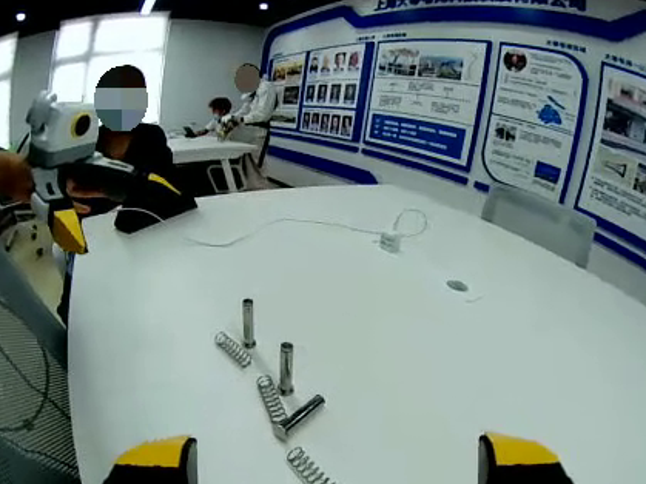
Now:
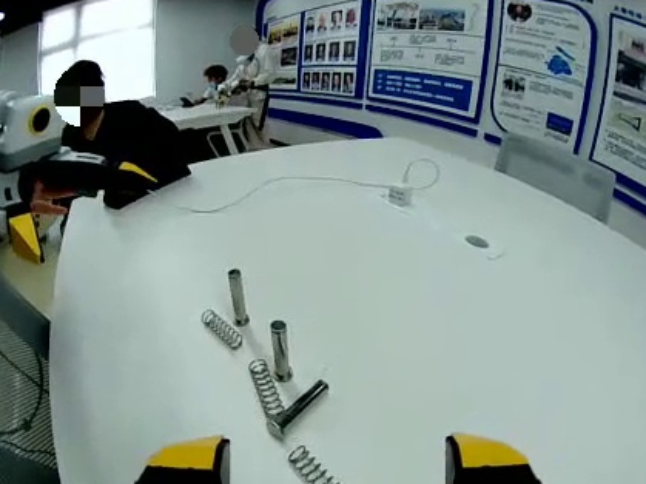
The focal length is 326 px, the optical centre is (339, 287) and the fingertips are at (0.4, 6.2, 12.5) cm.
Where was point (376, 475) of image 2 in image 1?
[369, 476]
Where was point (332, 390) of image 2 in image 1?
[327, 404]
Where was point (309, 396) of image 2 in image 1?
[307, 408]
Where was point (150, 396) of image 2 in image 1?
[167, 403]
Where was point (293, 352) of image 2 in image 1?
[296, 370]
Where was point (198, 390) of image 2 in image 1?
[211, 400]
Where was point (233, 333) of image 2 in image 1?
[243, 353]
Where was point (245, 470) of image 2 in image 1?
[249, 469]
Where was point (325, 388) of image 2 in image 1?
[322, 402]
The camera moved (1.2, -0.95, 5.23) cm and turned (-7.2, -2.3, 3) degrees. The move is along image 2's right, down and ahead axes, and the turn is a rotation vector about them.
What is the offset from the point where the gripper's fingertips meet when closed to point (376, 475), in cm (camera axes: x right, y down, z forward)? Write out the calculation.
Same point in image 1: (369, 476)
Lens distortion: noticeable, but triangulation still works here
Corrected for the turn = (369, 476) rotated by (7.2, 2.3, -3) degrees = (388, 423)
Parallax in y = 423 - 475 = -52 px
Pixels from centre = 423 - 287 = 136 px
Depth = (focal length * move down - pixels from centre * move ahead) / parallax = (326 * (-0.95) - 136 * 5.23) / (-52) = (-309.7 - 711.28) / (-52) = -1020.98 / (-52) = 19.6 cm
Right of the camera ~ 2.6 cm
Down from the camera ~ 12.9 cm
Offset = (right, down, depth) - fingertips = (2.6, 12.9, 19.6) - (0.4, 6.2, 12.5) = (2.2, 6.7, 7.1) cm
Between the fingers? no
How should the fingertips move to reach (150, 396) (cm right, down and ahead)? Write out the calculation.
Same point in image 1: (167, 403)
Lens distortion: too large to triangulate
Depth ~ 22.7 cm
Right of the camera ~ -15.7 cm
Down from the camera ~ 9.1 cm
Offset = (right, down, depth) - fingertips = (-15.7, 9.1, 22.7) - (0.4, 6.2, 12.5) = (-16.1, 2.9, 10.2) cm
Between the fingers? no
